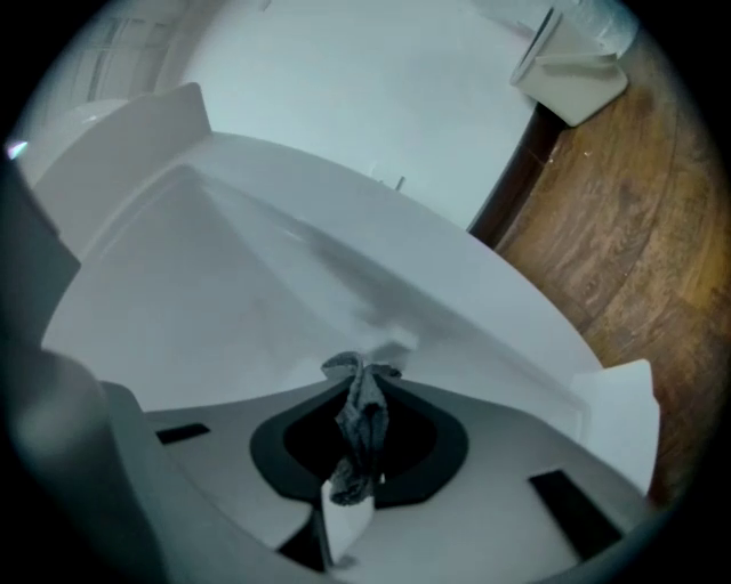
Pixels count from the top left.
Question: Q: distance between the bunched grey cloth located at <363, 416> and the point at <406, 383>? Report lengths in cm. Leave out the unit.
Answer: 3.0

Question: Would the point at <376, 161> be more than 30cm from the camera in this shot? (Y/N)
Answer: Y

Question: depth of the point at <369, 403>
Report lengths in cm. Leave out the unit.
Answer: 8.3

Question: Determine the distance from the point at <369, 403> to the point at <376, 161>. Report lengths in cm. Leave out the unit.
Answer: 52.4

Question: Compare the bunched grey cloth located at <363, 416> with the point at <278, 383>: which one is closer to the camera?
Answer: bunched grey cloth located at <363, 416>

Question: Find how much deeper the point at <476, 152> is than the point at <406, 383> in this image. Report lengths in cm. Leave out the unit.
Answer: 22.0

